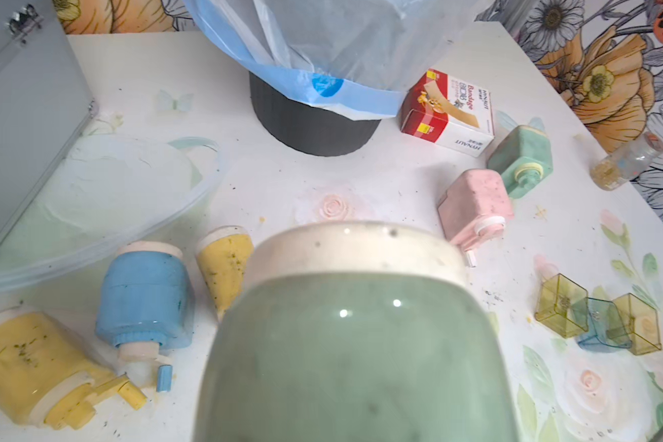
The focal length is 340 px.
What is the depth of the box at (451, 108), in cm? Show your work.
Real size ≈ 11.2 cm
Opposite edges: (439, 144), (461, 80)
Size in pixels = √((461 - 439)² + (144 - 80)²) = 68 px
Distance = focal length · real size / size in pixels = 340 · 11.2 / 68 = 56.0 cm
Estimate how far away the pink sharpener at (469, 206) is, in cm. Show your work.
Real size ≈ 8.4 cm
Opposite edges: (448, 188), (501, 234)
Size in pixels = √((501 - 448)² + (234 - 188)²) = 70 px
Distance = focal length · real size / size in pixels = 340 · 8.4 / 70 = 40.8 cm
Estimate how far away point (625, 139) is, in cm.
67.7
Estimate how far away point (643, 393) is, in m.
0.431
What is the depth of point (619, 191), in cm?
61.2
